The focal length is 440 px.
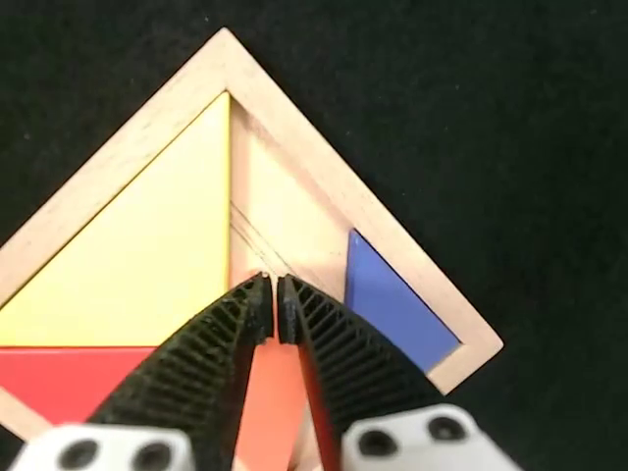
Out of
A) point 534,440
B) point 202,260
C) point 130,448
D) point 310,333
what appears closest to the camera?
point 130,448

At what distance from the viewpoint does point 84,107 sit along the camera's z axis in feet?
0.384

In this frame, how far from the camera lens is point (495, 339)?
14.0 cm

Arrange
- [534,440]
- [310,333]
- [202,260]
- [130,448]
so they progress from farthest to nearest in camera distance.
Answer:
[534,440] > [202,260] > [310,333] > [130,448]

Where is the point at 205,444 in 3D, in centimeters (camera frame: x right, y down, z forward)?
(-1.8, 3.7, 7.7)

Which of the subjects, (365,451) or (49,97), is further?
(49,97)

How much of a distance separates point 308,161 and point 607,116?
0.293 ft

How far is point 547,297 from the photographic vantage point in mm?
143

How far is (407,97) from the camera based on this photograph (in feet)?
0.408

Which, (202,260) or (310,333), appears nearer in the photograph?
(310,333)

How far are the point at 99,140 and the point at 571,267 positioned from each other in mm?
145

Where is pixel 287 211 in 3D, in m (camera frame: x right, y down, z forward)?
(-0.006, -0.005, 0.128)

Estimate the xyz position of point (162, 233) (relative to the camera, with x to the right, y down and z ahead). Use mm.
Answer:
(-40, 1, 123)

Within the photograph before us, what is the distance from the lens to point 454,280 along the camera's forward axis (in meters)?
0.139

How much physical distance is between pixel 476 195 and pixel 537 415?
0.268 ft

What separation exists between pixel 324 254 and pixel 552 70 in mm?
83

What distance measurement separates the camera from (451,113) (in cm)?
12.6

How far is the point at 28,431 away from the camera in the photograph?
0.136 m

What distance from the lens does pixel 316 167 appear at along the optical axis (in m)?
0.122

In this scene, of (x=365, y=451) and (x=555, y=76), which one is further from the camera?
(x=555, y=76)

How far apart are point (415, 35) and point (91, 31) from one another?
0.084m

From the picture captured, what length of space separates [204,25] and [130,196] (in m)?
0.049

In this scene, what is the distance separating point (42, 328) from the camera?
0.128m
